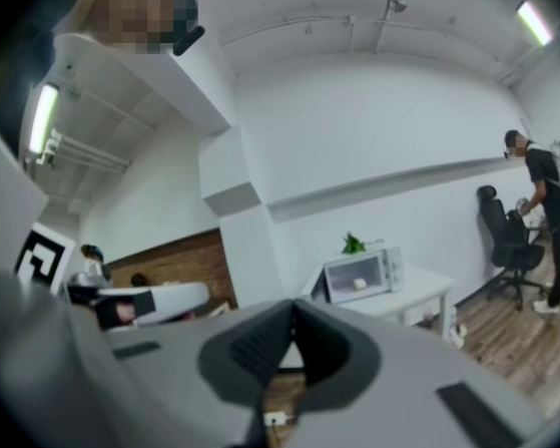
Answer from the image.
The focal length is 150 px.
<question>Checking: how far is the little green plant seen at column 352, row 242 from the surface at column 153, row 189?</question>
<answer>~206.1 centimeters.</answer>
<question>Checking: how far is the surface at column 345, row 298 from the surface at column 415, row 180?</question>
<answer>~114.4 centimeters.</answer>
<question>Checking: how far is the surface at column 184, row 208 from the surface at column 352, row 130?</question>
<answer>~161.6 centimeters.</answer>
<question>Checking: how far is the surface at column 179, row 246 from the food seen at column 359, row 285?</question>
<answer>~170.6 centimeters.</answer>
<question>How much farther off is the surface at column 179, row 246 than the food seen at column 359, row 285?</question>
<answer>~77.3 centimeters.</answer>
<question>Which of the surface at column 153, row 189 and the little green plant seen at column 352, row 242 is at the greater distance from the camera?</question>
<answer>The surface at column 153, row 189.</answer>
<question>Does the surface at column 357, row 109 lie beyond 40 centimeters of the camera? True or false?</question>
<answer>True.</answer>
